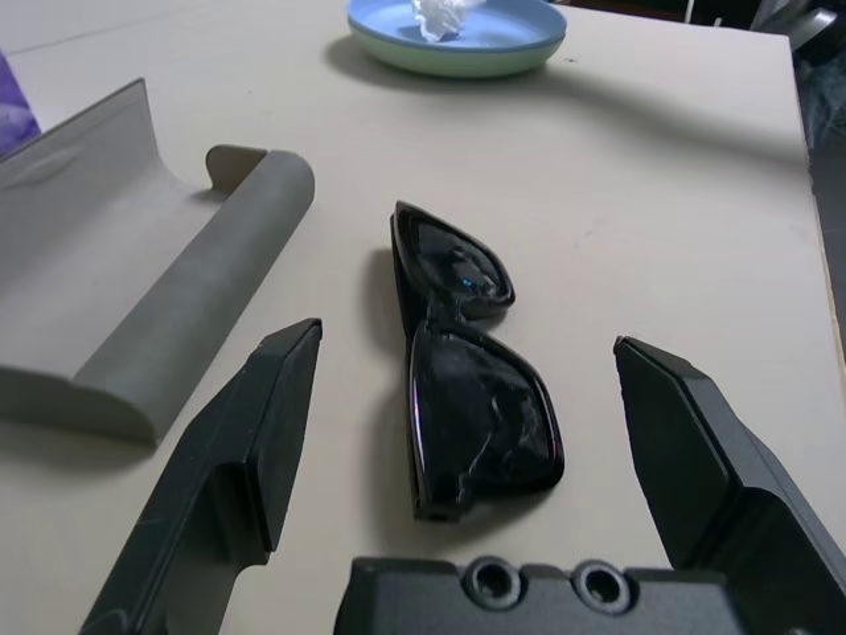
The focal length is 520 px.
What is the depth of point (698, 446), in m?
0.088
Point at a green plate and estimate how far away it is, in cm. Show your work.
Pixel: (458, 60)
Edge pixels: (357, 39), (563, 39)
Span in the image = 563 − 357 = 206 px
Physical span ≈ 17.2 cm
Distance = focal length × physical span / span in the image = 520 × 17.2 / 206 = 43.4 cm
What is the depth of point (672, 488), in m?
0.096
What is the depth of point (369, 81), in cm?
42.0
